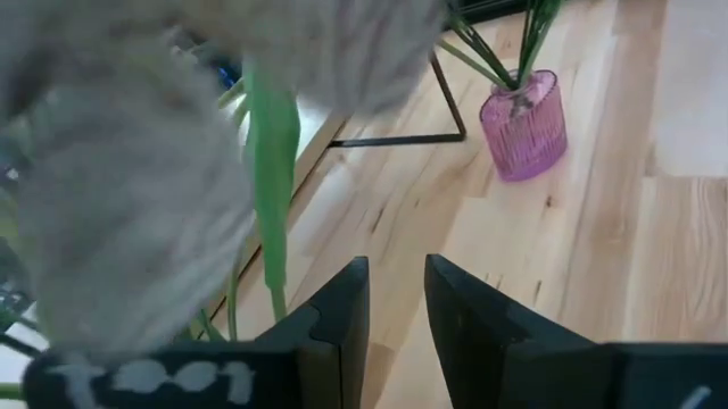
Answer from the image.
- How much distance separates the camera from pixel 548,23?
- 250 millimeters
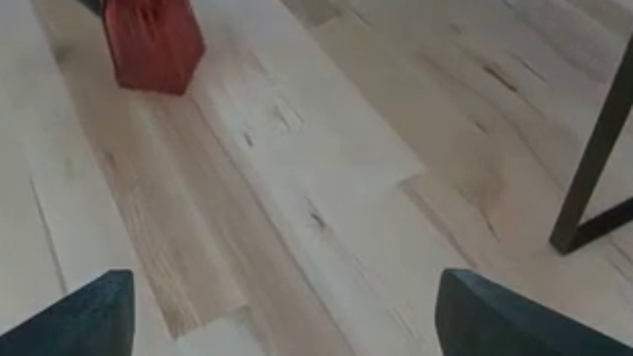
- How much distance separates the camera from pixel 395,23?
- 482 millimeters
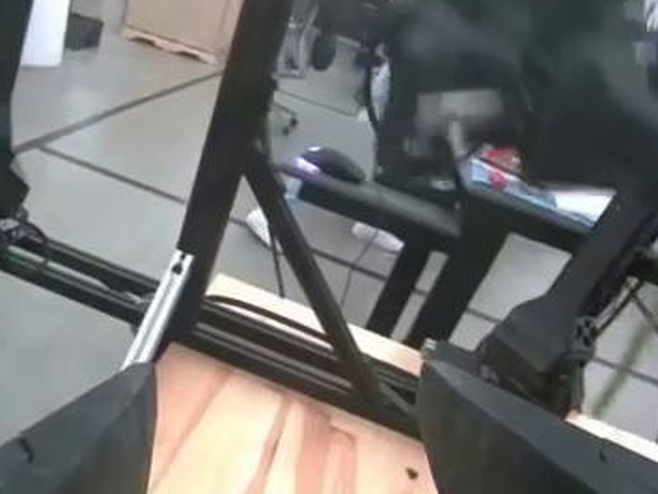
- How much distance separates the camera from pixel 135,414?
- 83 millimeters
